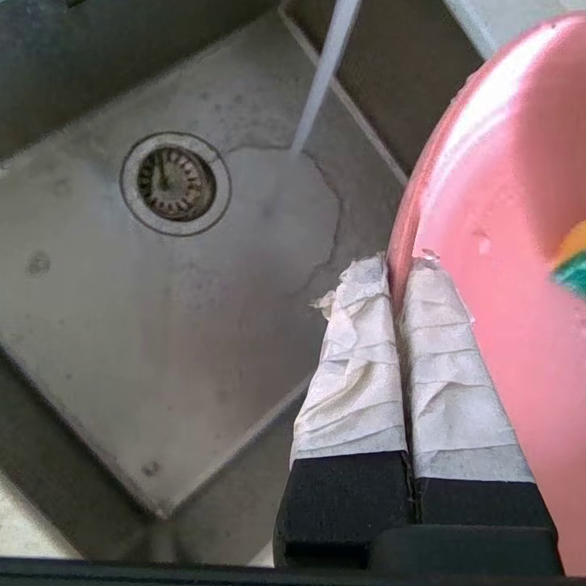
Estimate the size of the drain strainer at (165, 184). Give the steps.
Actual span ≈ 11.7 cm
Endpoints: (121, 184), (229, 184)
Apparent span = 229 - 121 = 108 px
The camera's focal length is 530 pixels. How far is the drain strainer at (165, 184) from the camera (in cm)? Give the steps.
Distance from the camera = focal length * actual span / apparent span = 530 * 11.7 / 108 = 57.4 cm
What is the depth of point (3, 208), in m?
0.53
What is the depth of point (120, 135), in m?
0.58
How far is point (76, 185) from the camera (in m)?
0.56
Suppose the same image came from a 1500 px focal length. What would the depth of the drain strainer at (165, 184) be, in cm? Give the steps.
Distance from the camera = focal length * actual span / apparent span = 1500 * 11.7 / 108 = 162.5 cm
